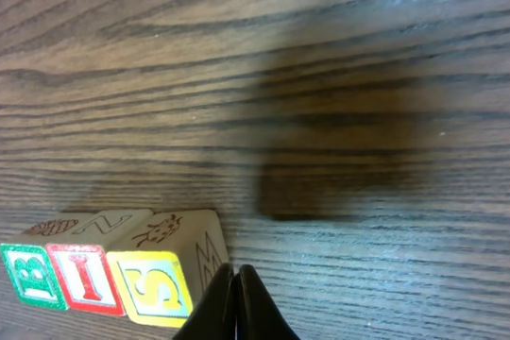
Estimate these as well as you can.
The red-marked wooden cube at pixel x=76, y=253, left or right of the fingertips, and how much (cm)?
Around 5.6 cm left.
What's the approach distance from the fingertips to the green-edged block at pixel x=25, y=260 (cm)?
Estimated 2.2 cm.
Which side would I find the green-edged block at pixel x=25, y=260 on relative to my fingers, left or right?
Left.
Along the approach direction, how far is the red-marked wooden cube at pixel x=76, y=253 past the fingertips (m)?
The red-marked wooden cube at pixel x=76, y=253: 0.013 m.
